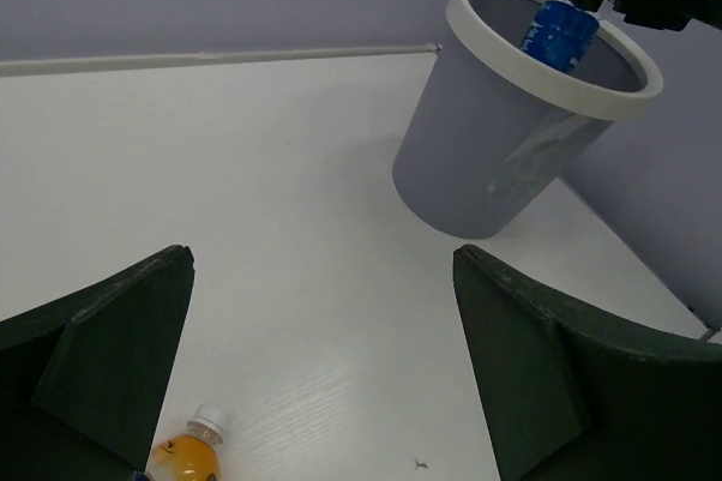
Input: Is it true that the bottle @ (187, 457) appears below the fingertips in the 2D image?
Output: yes
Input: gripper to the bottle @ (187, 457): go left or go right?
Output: left
